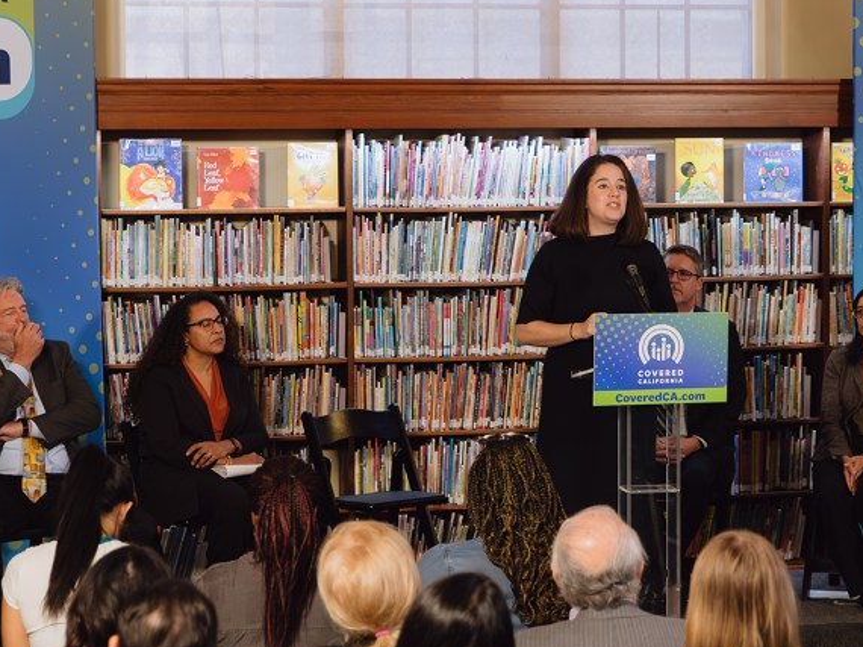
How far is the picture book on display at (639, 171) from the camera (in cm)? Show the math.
Edges: (604, 145), (657, 202)
Physical span ≈ 33.7 cm
Apparent span = sqrt((657 - 604)^2 + (202 - 145)^2) = 78 px
Focal length ≈ 1830 px
Depth = focal length * physical span / apparent span = 1830 * 33.7 / 78 = 790.7 cm
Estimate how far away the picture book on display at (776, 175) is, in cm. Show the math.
Edges: (772, 140), (772, 202)
Physical span ≈ 26.9 cm
Apparent span = 202 - 140 = 62 px
Depth = focal length * physical span / apparent span = 1830 * 26.9 / 62 = 794.0 cm
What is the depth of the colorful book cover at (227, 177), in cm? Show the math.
Edges: (193, 177), (260, 177)
Physical span ≈ 27.9 cm
Apparent span = 260 - 193 = 67 px
Depth = focal length * physical span / apparent span = 1830 * 27.9 / 67 = 762.0 cm
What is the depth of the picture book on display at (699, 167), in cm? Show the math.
Edges: (699, 138), (699, 203)
Physical span ≈ 28.2 cm
Apparent span = 203 - 138 = 65 px
Depth = focal length * physical span / apparent span = 1830 * 28.2 / 65 = 793.9 cm
